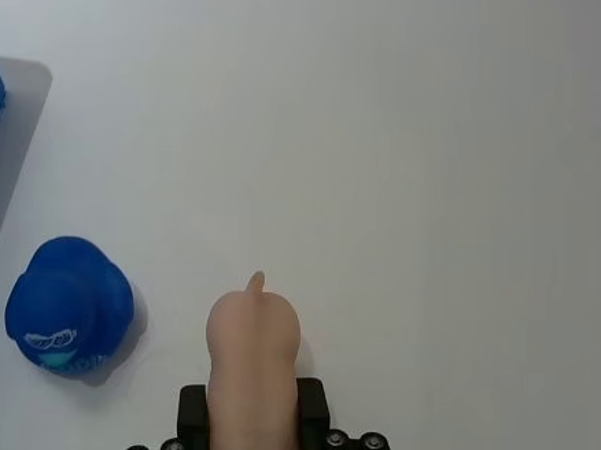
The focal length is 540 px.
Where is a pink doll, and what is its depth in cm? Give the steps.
Location: (251, 347)
Edge pixels: (207, 394), (296, 391)
Apparent span = √((296 − 207)² + (394 − 391)²) = 89 px
True span ≈ 2.7 cm
Depth = focal length × true span / apparent span = 540 × 2.7 / 89 = 16.4 cm
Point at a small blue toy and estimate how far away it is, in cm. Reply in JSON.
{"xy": [72, 308], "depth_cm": 17.6}
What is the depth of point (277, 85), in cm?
26.7
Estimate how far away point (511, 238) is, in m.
0.22
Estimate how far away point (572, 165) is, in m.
0.24
